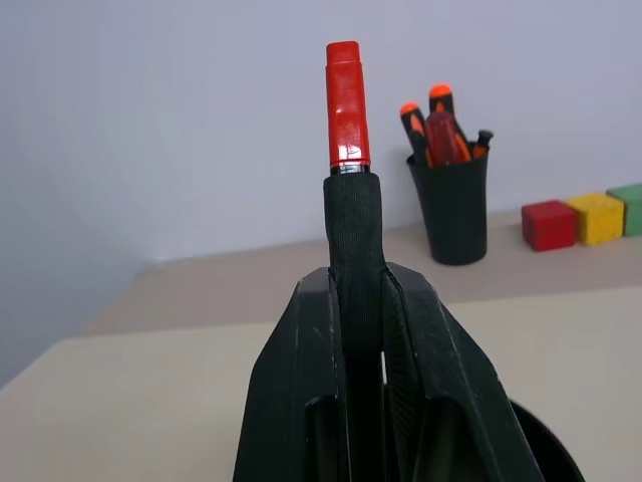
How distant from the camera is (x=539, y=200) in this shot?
0.523 m

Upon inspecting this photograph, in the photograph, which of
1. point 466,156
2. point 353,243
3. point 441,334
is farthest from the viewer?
point 466,156

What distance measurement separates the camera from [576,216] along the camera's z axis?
42.9 cm

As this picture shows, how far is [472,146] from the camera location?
441 mm

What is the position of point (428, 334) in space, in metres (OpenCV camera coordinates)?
(0.018, 0.015, 0.066)

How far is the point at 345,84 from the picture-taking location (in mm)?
107

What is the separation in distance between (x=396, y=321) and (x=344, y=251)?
0.025 m

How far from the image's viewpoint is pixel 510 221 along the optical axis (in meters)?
0.517

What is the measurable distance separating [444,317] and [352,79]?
6.9 centimetres

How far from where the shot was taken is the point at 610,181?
502mm

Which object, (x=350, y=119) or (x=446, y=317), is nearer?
(x=446, y=317)

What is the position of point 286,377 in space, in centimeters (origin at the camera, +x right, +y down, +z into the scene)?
(-0.5, 2.1, 6.2)

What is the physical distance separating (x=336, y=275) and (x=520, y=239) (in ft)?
1.490

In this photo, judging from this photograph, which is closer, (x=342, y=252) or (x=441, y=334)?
(x=441, y=334)

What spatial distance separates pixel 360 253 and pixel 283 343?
32mm

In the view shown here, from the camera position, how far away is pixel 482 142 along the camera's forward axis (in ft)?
1.367

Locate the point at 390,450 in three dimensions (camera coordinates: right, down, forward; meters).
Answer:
(0.015, 0.044, 0.083)

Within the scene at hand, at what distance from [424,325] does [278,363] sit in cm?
2.6

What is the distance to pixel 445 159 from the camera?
410mm

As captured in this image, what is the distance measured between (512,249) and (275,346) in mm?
458

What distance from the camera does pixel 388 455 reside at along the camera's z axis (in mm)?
83

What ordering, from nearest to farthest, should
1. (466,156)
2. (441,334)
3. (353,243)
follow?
(441,334) < (353,243) < (466,156)

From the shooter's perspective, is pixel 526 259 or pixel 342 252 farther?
pixel 526 259
